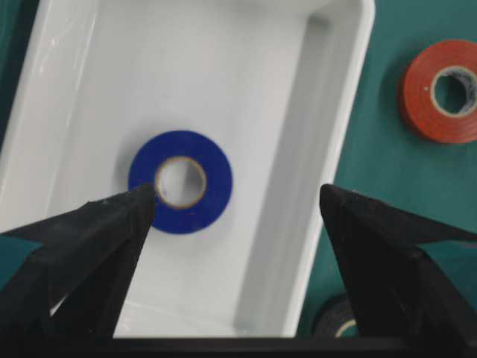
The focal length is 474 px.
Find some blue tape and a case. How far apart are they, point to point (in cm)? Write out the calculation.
Blue tape: at (214, 189), depth ≈ 33.9 cm
Case: at (328, 149), depth ≈ 32.1 cm
Gap in the image plane ≈ 8.2 cm
Depth gap = 33.9 - 32.1 = 1.8 cm
Distance = √(gap in the image plane² + depth gap²) = √(8.2² + 1.8²) = 8.4 cm
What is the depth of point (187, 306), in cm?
36.0
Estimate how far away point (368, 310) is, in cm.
12.8
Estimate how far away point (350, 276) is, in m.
0.14
